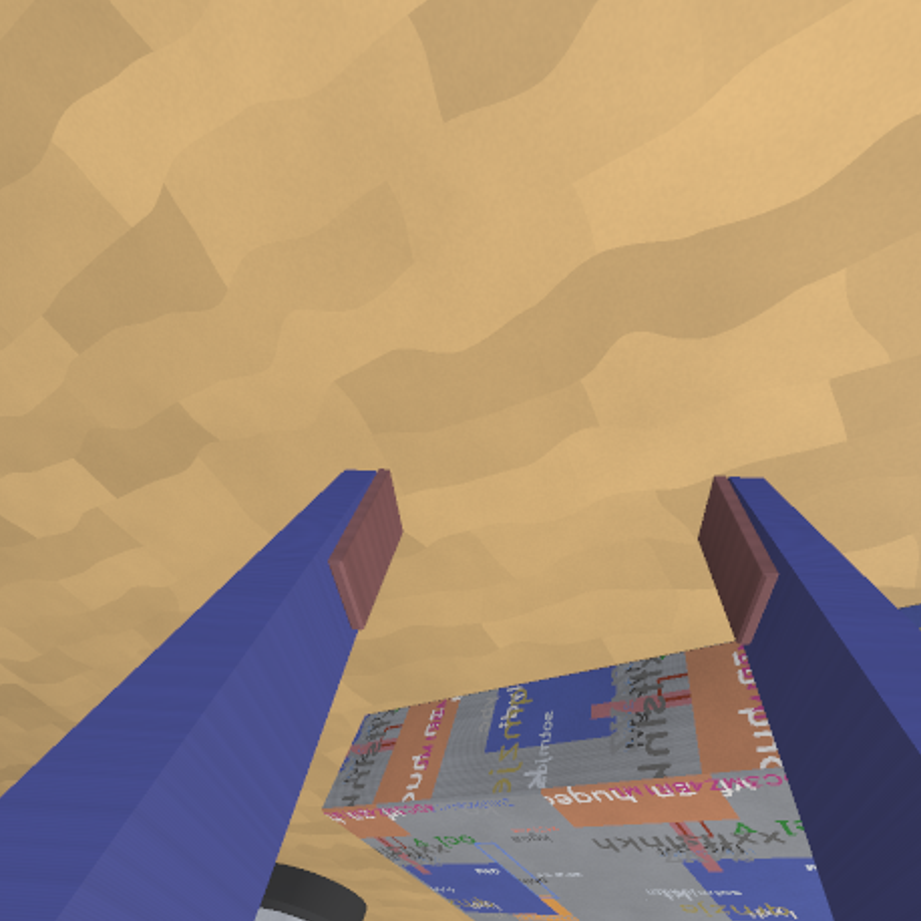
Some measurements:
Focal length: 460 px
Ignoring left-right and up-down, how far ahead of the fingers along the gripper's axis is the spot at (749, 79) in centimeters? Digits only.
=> 0.9
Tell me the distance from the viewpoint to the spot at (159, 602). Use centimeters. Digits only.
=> 16.2
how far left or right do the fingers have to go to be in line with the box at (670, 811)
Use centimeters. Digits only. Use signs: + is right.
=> 3.2
